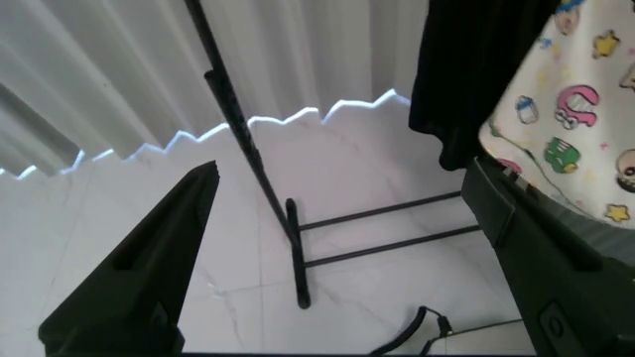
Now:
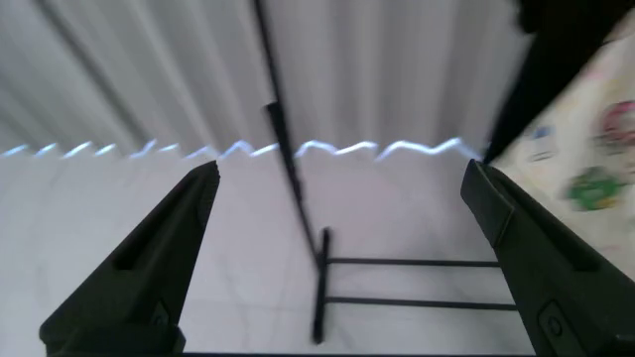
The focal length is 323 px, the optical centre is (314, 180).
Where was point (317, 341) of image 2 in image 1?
[306, 305]
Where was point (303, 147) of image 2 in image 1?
[248, 122]
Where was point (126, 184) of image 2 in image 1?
[64, 203]
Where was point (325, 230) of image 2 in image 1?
[288, 202]
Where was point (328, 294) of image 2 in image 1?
[307, 259]
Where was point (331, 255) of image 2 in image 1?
[301, 223]
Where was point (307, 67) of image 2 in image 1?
[235, 41]
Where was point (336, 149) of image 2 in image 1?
[281, 119]
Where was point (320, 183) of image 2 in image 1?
[274, 158]
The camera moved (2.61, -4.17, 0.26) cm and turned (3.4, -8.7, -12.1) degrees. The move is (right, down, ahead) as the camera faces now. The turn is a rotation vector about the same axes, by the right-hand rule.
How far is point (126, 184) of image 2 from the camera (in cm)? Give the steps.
Match in image 1: (64, 203)
Lens distortion: small
With the camera's turn undone = (64, 203) rotated by (-3.4, 8.7, 12.1) degrees = (133, 176)
Parallax in y = 176 - 184 = -8 px, too small to triangulate
Depth by eye ≈ 154.5 cm
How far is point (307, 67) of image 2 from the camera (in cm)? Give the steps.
Match in image 1: (235, 41)
Lens distortion: small
With the camera's turn undone = (235, 41) rotated by (-3.4, 8.7, 12.1) degrees = (314, 58)
Parallax in y = 58 - 67 = -9 px, too small to triangulate
Depth by eye ≈ 122.3 cm
